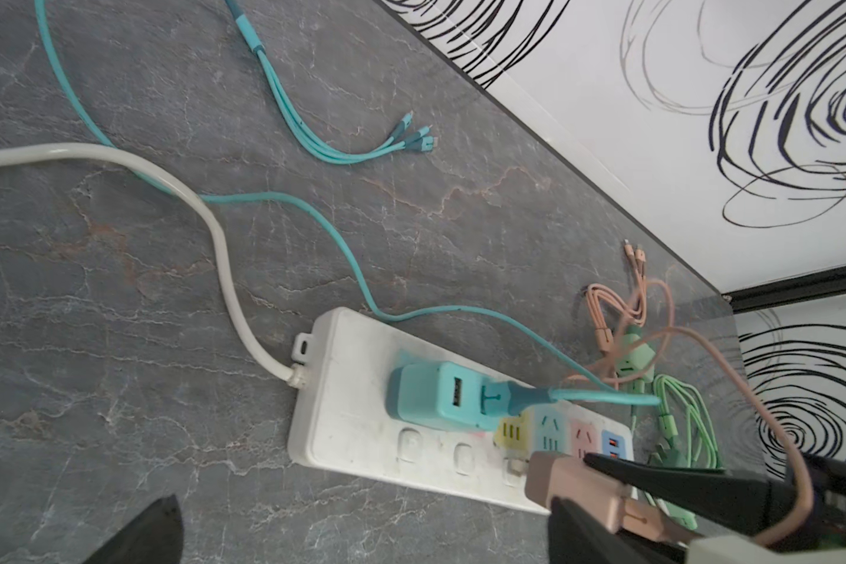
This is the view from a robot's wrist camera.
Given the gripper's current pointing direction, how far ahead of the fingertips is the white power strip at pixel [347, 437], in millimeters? Approximately 86 millimeters.
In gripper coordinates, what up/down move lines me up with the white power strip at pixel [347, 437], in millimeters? 68 millimeters down.
